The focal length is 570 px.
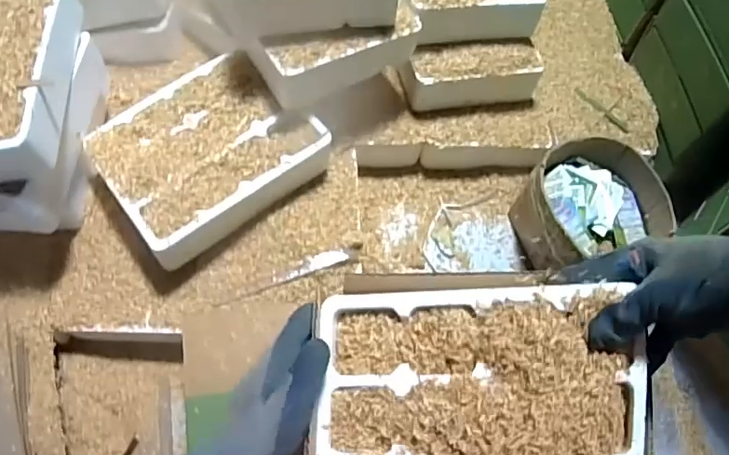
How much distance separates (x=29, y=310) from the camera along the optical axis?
0.605 m

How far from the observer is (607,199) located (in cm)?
71.6

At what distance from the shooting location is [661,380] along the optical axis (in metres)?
0.744

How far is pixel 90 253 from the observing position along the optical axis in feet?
2.102

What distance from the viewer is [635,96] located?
2.666 ft

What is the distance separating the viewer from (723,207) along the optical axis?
2.066 feet

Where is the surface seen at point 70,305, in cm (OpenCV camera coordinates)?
(-34.9, 9.2, 61.5)

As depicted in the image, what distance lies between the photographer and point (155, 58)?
74.7 cm

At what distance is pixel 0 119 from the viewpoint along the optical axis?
0.467 metres

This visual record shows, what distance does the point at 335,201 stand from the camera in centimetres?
70.3
